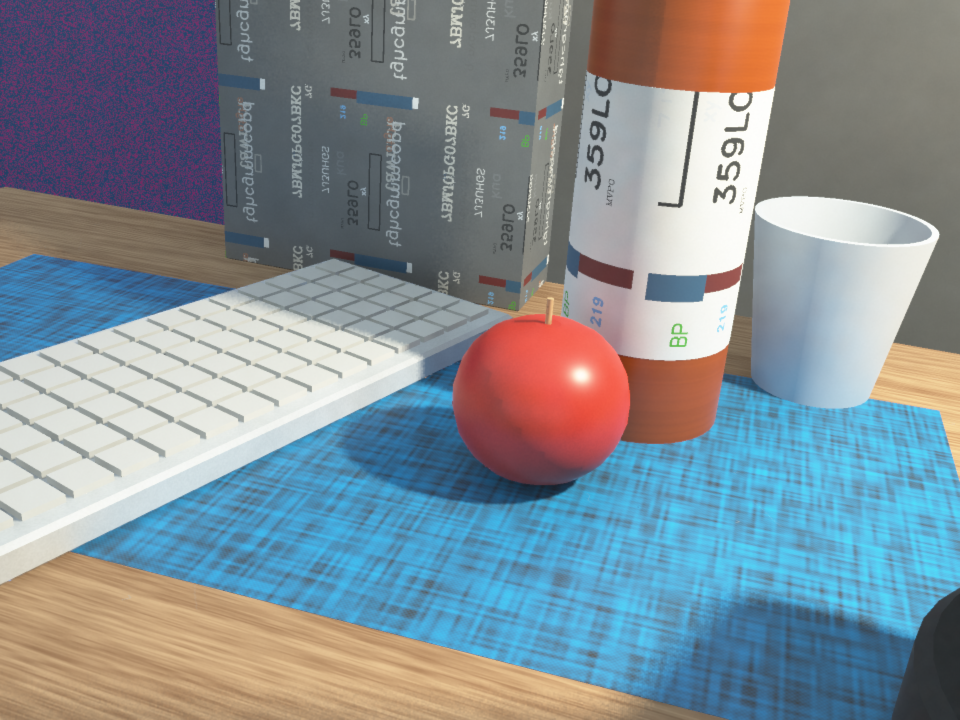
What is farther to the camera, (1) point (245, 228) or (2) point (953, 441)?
(1) point (245, 228)

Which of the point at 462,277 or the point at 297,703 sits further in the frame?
the point at 462,277

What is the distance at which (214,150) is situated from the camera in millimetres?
2710

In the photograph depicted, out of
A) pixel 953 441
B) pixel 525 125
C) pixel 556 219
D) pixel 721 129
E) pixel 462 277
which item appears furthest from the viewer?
pixel 556 219

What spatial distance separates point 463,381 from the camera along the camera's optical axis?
379 mm

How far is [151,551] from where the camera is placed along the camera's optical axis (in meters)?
0.340

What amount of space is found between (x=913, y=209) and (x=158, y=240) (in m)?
0.610

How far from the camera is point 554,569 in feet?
1.132

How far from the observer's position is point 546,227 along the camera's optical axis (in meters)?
0.595

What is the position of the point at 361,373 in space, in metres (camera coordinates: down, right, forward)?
(0.006, -0.053, 0.448)

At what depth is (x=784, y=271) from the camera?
0.457 metres

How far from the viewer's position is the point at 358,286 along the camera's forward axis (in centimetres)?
54.2

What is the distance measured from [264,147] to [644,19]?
286 millimetres

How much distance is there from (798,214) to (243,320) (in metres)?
0.283

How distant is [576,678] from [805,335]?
9.15 inches

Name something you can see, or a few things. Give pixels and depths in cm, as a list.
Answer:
- cup (830,295): 44.8 cm

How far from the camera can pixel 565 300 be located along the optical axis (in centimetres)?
44.1

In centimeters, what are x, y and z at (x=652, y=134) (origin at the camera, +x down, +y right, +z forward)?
(-8.6, 6.6, 38.2)
